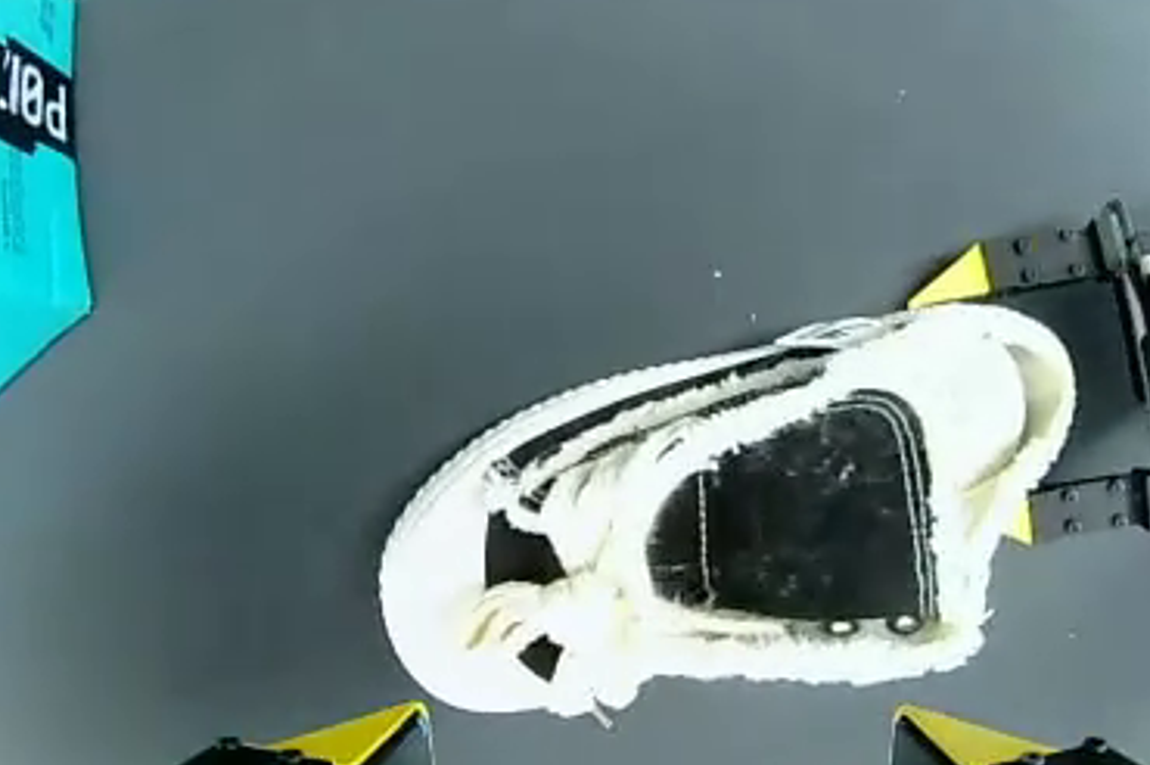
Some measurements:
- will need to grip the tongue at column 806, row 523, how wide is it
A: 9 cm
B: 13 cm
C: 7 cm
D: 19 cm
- C
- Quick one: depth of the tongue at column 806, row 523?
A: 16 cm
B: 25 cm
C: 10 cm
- A
